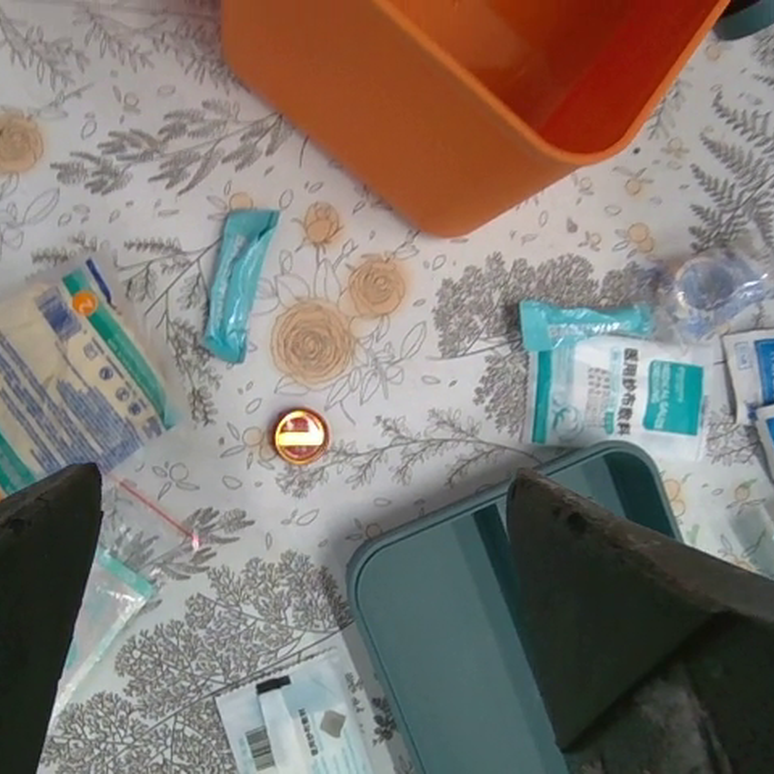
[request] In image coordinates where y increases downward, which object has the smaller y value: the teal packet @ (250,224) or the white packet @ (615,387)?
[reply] the teal packet
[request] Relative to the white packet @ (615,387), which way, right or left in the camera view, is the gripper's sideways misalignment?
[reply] left
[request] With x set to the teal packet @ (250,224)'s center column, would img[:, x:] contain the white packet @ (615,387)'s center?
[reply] yes
